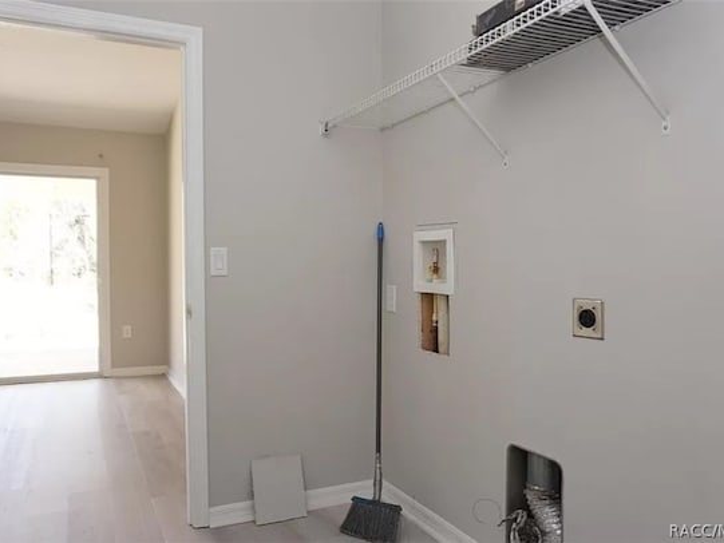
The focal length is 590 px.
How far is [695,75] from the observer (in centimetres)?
137

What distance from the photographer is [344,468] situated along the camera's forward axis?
2.68 metres

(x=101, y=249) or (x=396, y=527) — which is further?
(x=101, y=249)

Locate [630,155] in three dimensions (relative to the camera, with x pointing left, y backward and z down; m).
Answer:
(-0.68, -1.52, -0.29)

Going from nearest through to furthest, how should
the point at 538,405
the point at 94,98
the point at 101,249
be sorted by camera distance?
1. the point at 538,405
2. the point at 94,98
3. the point at 101,249

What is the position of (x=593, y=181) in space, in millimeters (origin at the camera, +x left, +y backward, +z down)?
(-627, -1635, -245)

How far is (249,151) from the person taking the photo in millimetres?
2453

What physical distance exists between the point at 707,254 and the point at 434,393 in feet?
4.01

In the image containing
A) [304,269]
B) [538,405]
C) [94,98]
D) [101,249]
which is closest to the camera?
[538,405]

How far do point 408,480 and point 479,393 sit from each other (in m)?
0.66

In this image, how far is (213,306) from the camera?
7.86 ft

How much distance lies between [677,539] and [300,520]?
1505 millimetres

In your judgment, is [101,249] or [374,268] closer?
[374,268]

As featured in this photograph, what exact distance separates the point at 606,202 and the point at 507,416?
778mm

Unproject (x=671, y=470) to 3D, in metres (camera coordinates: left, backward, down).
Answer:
(-0.74, -1.45, 0.48)

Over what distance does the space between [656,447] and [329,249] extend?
1517 mm

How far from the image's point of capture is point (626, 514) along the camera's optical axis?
1.57m

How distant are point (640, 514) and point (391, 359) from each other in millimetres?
1270

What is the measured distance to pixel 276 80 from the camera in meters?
2.50

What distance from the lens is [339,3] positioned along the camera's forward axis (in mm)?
2615

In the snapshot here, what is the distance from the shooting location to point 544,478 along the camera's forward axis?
1909 mm

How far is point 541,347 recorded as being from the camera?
6.00ft
